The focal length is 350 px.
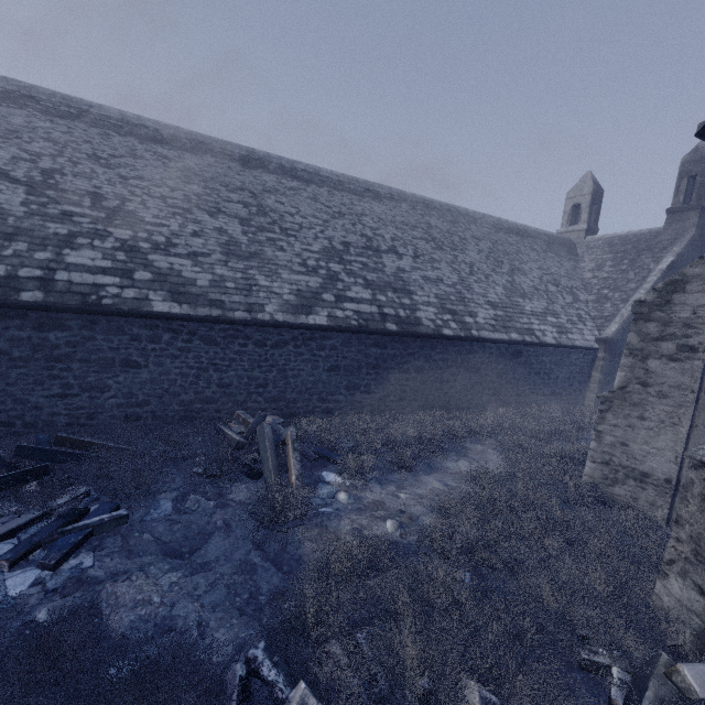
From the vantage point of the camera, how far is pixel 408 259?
1288 centimetres

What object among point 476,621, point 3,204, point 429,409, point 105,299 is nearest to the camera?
point 476,621

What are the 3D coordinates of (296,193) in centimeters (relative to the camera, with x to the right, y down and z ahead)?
(-209, -598, 1324)

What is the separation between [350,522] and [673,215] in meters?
21.5

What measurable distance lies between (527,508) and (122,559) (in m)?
6.03

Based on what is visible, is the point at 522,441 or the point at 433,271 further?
the point at 433,271

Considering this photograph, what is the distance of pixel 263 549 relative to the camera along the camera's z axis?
4.79 meters

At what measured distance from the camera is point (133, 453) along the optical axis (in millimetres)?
6559

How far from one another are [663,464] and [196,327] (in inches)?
383

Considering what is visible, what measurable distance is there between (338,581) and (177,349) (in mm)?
5996

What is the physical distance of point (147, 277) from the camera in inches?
311

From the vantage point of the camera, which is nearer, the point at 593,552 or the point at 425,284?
the point at 593,552

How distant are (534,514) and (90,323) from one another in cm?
899

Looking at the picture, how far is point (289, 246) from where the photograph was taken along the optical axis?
10.8m

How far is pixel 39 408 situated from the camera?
700 centimetres

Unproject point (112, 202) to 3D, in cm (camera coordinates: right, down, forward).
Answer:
(-618, -388, 909)

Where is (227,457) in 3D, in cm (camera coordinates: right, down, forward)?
(-243, 204, 684)

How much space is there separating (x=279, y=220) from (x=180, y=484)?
855 centimetres

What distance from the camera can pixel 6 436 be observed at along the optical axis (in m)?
6.59

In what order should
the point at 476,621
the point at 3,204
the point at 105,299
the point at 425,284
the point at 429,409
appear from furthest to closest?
the point at 425,284, the point at 429,409, the point at 3,204, the point at 105,299, the point at 476,621

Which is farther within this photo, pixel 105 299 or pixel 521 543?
pixel 105 299

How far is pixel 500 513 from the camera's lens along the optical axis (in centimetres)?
591

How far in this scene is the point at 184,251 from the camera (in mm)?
8891
